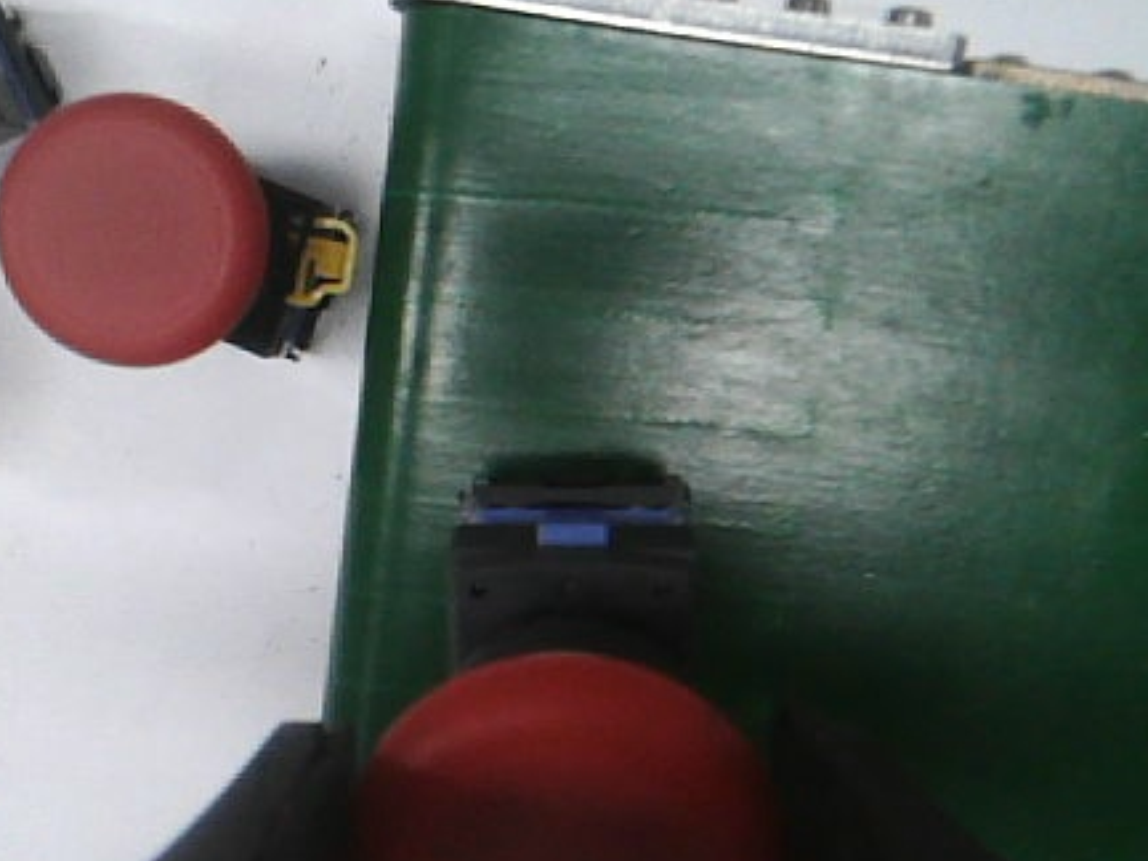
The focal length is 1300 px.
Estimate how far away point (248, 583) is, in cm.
26.7
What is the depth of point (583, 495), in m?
0.157
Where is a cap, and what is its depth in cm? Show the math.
Pixel: (131, 224)
Edges: (134, 94), (134, 365)
Span in the image = 365 - 94 = 271 px
Actual span ≈ 3.7 cm
Distance = focal length · actual span / span in the image = 1300 · 3.7 / 271 = 17.7 cm
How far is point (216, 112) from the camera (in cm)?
25.4
